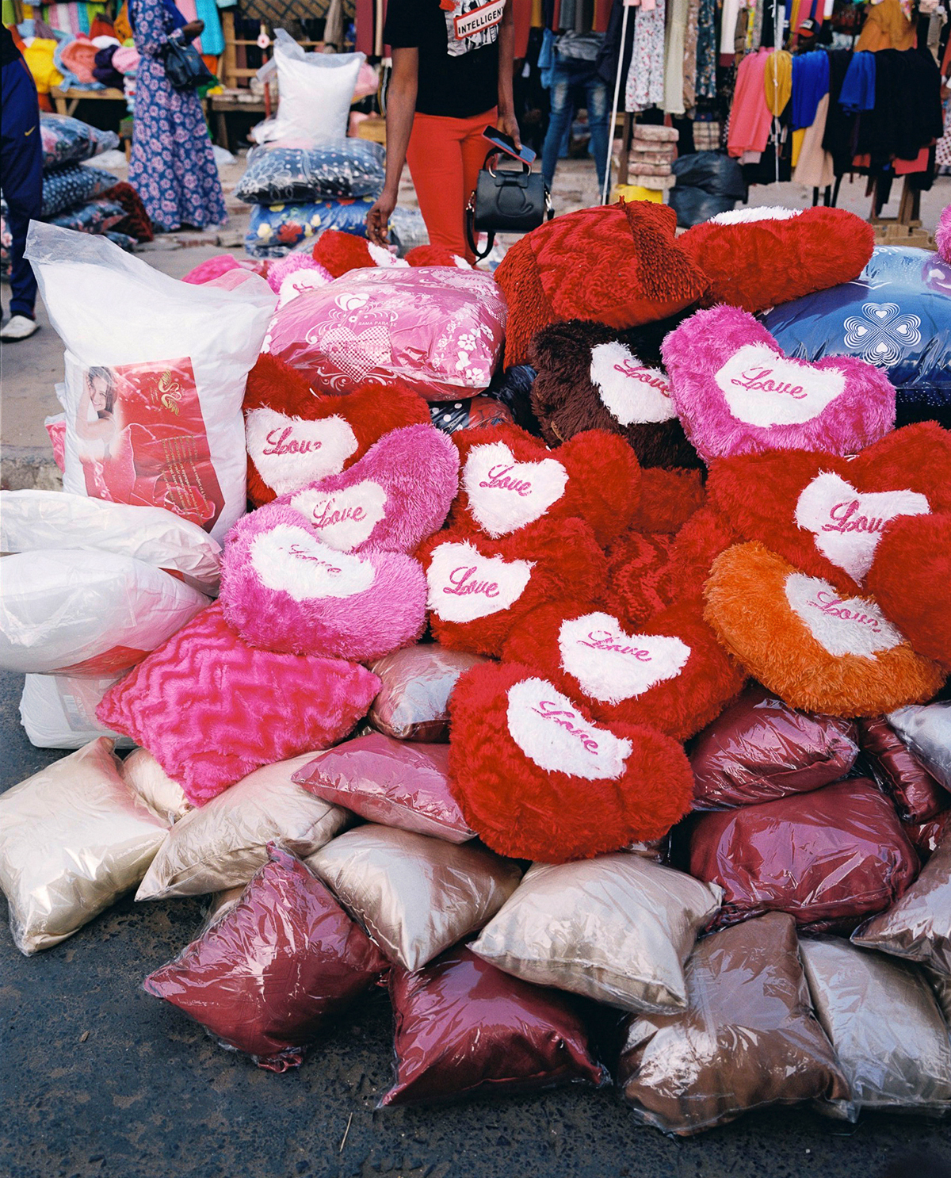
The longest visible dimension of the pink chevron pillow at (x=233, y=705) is 0.47 m.
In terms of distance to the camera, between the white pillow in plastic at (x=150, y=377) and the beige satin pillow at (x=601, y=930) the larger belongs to the white pillow in plastic.
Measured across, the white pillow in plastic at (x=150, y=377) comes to 0.43 m.
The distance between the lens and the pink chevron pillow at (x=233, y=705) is 2.13 m.
